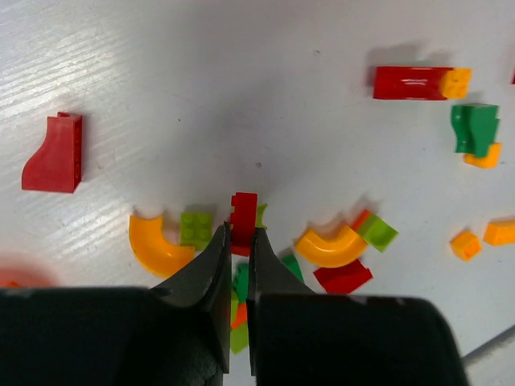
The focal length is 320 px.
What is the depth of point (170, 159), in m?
0.156
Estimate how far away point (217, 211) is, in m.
0.174
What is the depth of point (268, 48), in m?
0.151
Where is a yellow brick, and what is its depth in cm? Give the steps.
Pixel: (500, 233)
Edge pixels: (499, 221), (499, 244)
Size in pixels = 244 - 221 = 23 px
Actual size ≈ 1.8 cm
Depth = focal length * actual size / size in pixels = 320 * 1.8 / 23 = 25.0 cm
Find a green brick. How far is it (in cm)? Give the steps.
Pixel: (195, 224)
Edge pixels: (196, 213), (196, 249)
Size in pixels = 249 - 213 = 36 px
Actual size ≈ 1.9 cm
Depth = focal length * actual size / size in pixels = 320 * 1.9 / 36 = 16.9 cm
